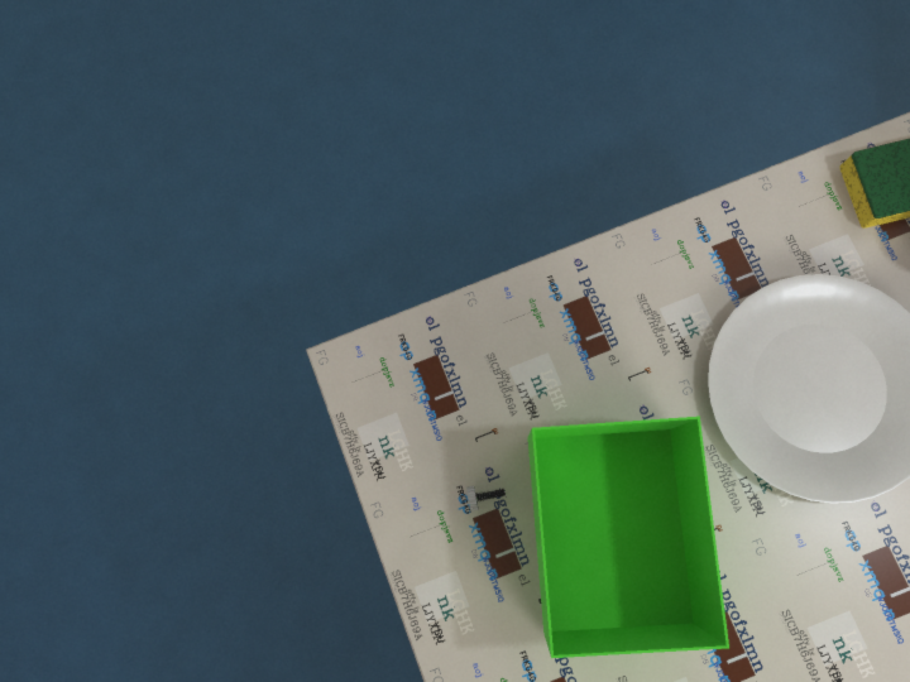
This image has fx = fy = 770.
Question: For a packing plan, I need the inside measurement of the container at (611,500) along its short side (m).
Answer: 0.141 m

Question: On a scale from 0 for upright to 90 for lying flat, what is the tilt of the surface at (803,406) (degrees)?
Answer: 90 deg

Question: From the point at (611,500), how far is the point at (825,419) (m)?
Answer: 0.229 m

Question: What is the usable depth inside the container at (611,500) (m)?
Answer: 0.112 m

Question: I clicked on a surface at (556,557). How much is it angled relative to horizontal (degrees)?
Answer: 0 deg

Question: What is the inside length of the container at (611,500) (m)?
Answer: 0.186 m

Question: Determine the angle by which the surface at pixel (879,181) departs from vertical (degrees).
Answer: 90 deg

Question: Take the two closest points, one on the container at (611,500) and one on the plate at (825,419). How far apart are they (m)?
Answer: 0.040 m

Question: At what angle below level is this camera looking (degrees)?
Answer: 78 deg

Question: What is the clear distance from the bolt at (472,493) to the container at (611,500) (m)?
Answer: 0.026 m

